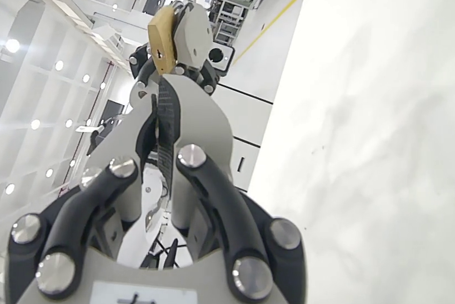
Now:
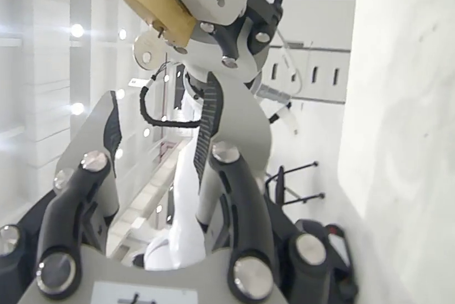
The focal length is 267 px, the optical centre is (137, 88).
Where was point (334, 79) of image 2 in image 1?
[239, 166]
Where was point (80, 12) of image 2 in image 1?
[22, 29]
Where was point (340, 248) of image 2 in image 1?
out of view
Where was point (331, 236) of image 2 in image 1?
out of view
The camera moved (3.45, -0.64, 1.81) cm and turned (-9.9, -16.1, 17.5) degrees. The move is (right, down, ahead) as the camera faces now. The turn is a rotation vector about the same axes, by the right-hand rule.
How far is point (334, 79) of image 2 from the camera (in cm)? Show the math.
In image 1: (239, 166)
Lens distortion: too large to triangulate
Depth ≈ 161.7 cm
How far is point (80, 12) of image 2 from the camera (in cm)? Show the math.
In image 1: (22, 29)
Lens distortion: small
With the camera's turn undone = (22, 29) rotated by (9.9, 16.1, -17.5) degrees = (81, 12)
Disparity in x = 81 - 80 = 1 px, too small to triangulate
Depth ≈ 491.9 cm
